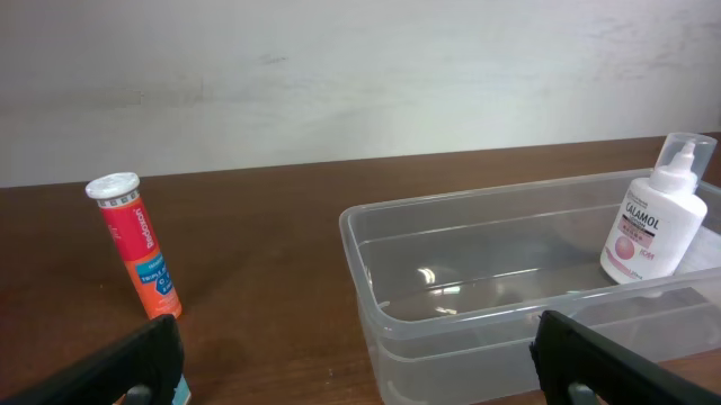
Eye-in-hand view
<question>Is there more horizontal room between the small bottle @ (661, 213) and the right edge of the photo than between it and the left edge?</question>
<answer>no</answer>
<question>Which side of the small bottle @ (661, 213) is its near side to the gripper, left or right, as the camera sees it?</question>
<answer>left</answer>
